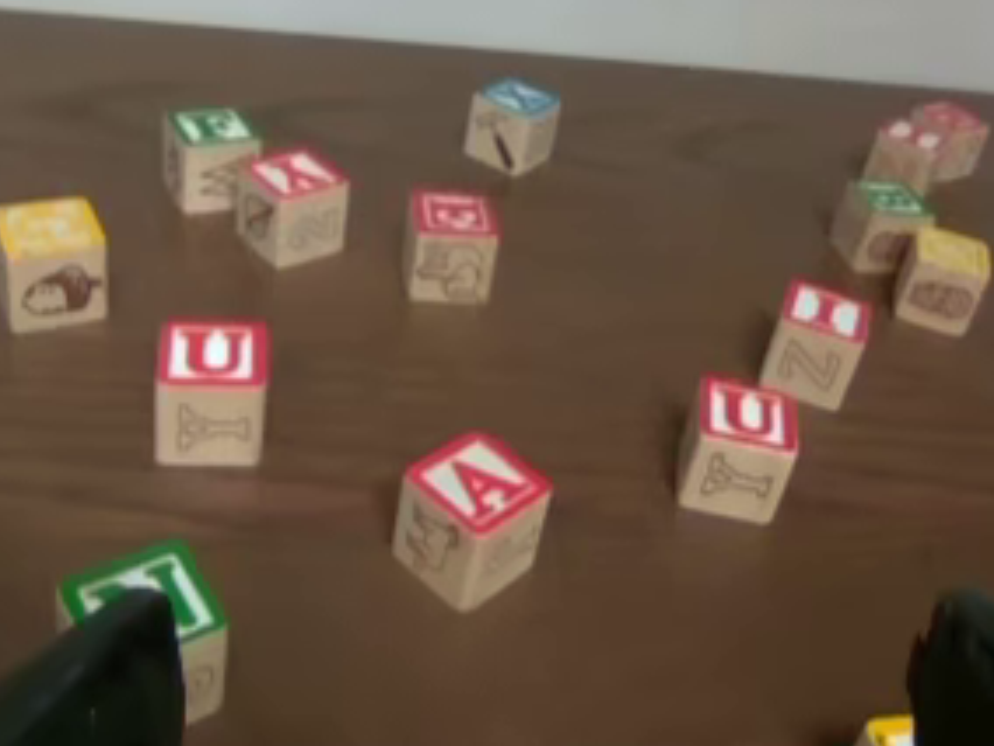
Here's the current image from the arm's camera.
Does the red-faced cube near (474, 495) need to move down or up in the image so that it reaches the yellow-faced cube near (54, 292)?
up

In which horizontal direction must the yellow-faced cube near (54, 292) be translated to be centred in the frame?
right

Direction check: does moving the red-faced cube near (474, 495) to the yellow-faced cube near (54, 292) mean going left or right in the image?
left

Would the gripper, opening to 28 mm, be too small for the red-faced cube near (474, 495)? (Y/N)
Y

